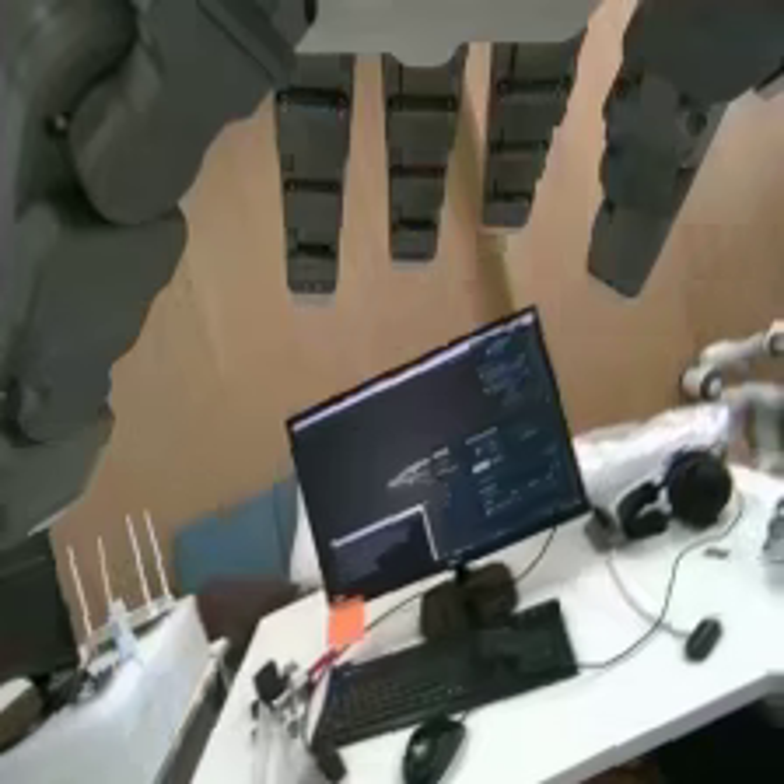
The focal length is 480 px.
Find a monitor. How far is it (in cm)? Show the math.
Location: (456, 456)
Edge pixels: (308, 519), (561, 408)
Size in pixels = √((561 − 308)² + (519 − 408)²) = 276 px
True size ≈ 54.0 cm
Depth = focal length × true size / size in pixels = 480 × 54.0 / 276 = 93.9 cm
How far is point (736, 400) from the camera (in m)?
2.415
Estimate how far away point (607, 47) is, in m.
2.577
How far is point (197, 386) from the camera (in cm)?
269.5
